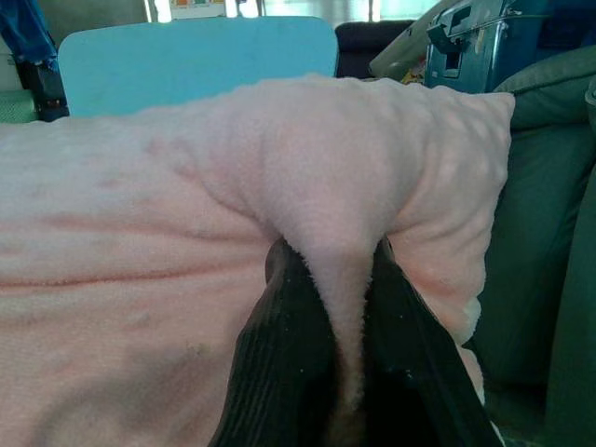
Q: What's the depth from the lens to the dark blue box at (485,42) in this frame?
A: 736 mm
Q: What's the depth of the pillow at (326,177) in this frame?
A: 78 mm
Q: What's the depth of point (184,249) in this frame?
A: 111 mm
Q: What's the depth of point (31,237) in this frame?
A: 113 mm
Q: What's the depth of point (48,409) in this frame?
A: 87 mm
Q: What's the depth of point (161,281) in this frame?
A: 108 mm
